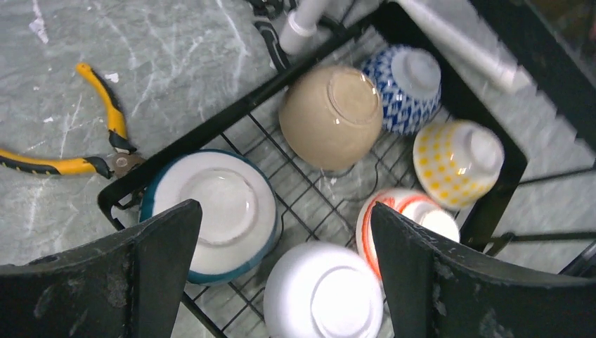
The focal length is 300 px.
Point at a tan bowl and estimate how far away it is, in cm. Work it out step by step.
Position in the image: (332, 107)
Opposite edges: (296, 153), (369, 79)
Apparent span = √((369 − 296)² + (153 − 79)²) = 104 px
Physical span ≈ 10.4 cm
Distance = focal length × physical span ÷ apparent span = 300 × 10.4 ÷ 104 = 30.0 cm
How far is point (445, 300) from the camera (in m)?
0.075
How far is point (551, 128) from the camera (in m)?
0.557
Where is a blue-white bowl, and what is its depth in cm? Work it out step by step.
Position in the image: (402, 70)
Opposite edges: (392, 46), (422, 126)
Apparent span = √((422 − 392)² + (126 − 46)²) = 85 px
Physical span ≈ 10.4 cm
Distance = focal length × physical span ÷ apparent span = 300 × 10.4 ÷ 85 = 36.7 cm
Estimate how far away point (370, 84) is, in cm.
30.5
